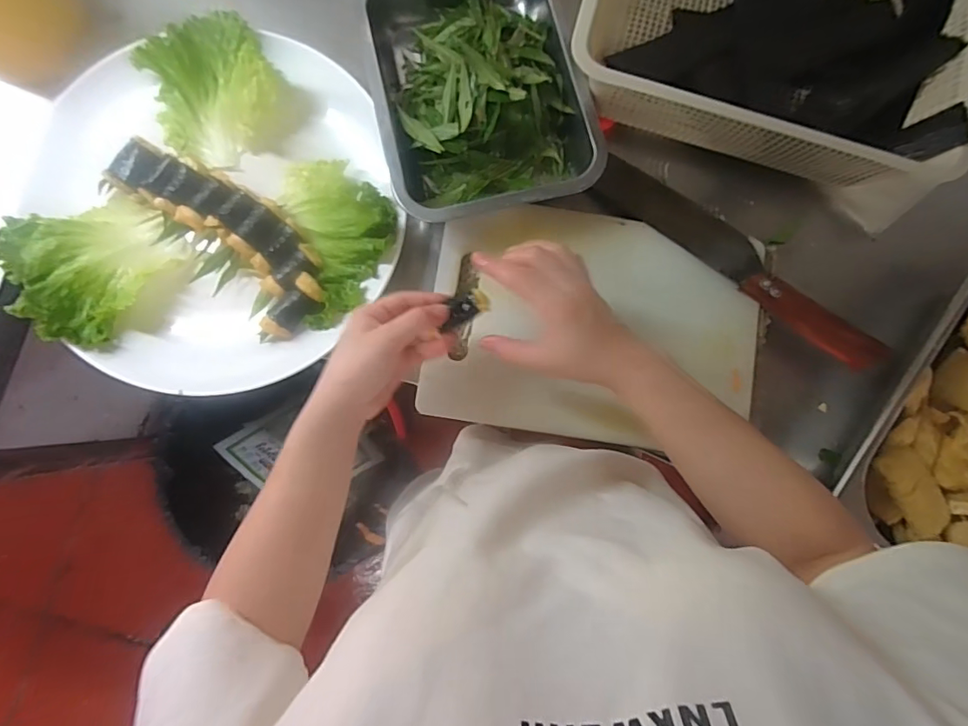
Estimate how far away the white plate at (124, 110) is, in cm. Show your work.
Endpoints: (22, 213), (401, 213)
Physical size ≈ 35.6 cm
Size in the image = 401 − 22 = 379 px
Focal length ≈ 510 px
Depth = focal length × physical size ÷ size in the image = 510 × 35.6 ÷ 379 = 47.9 cm
